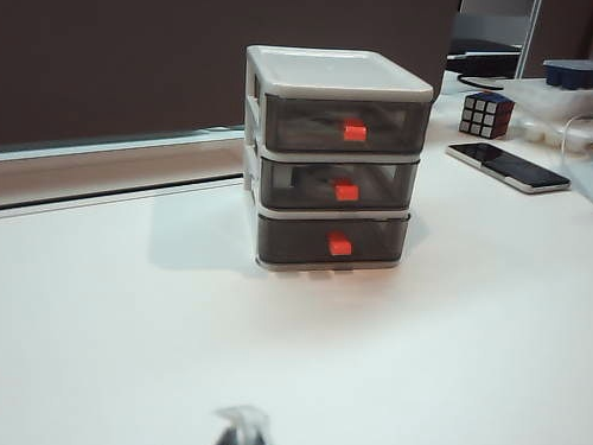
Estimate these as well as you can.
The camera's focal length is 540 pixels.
Seen from the camera, the phone @ (507, 165) lies at a depth of 743 mm.
Comparing how far the point at (492, 239) and the point at (426, 326) are from the camera, the nearer is the point at (426, 326).
The point at (14, 152) is at a depth of 638 mm.
Between the point at (215, 436) and the point at (547, 299), the one more in the foreground is the point at (215, 436).
